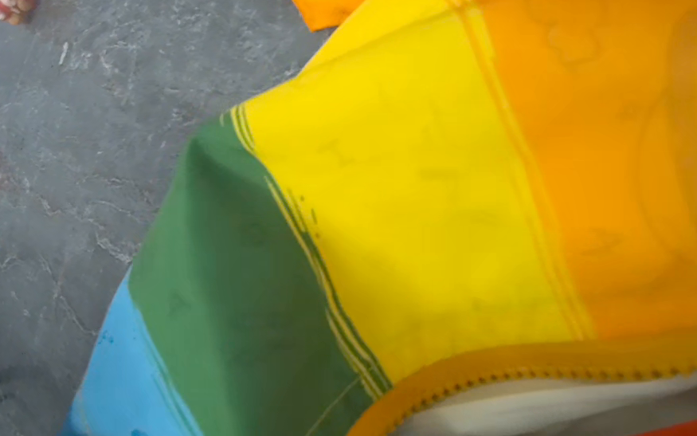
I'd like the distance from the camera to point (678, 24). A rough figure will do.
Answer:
11 centimetres.
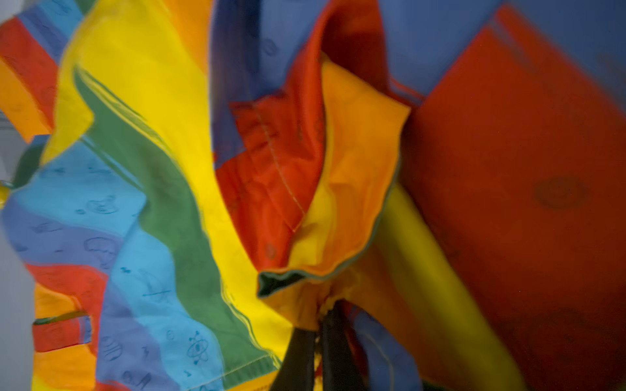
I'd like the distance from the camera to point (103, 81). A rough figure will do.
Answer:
10 centimetres.
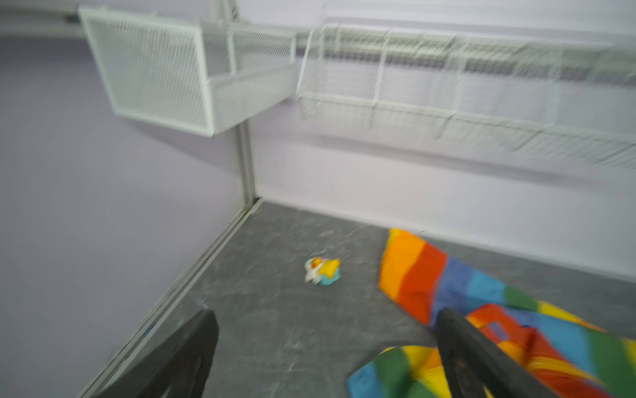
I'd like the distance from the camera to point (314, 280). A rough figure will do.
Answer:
43 centimetres.
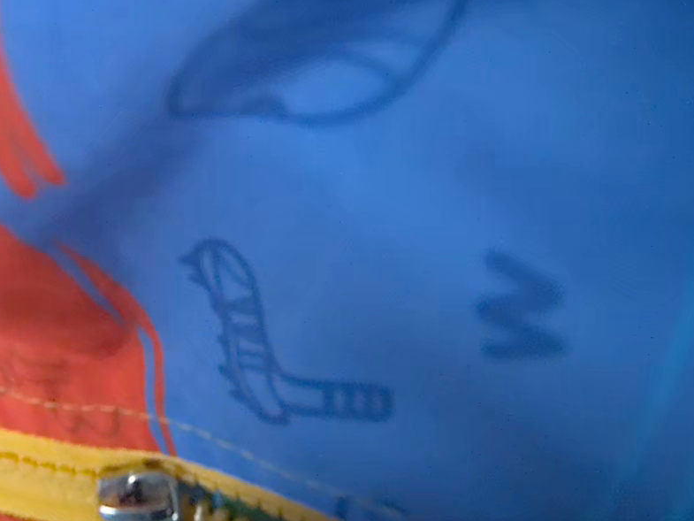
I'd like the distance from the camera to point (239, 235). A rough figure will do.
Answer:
7 centimetres.
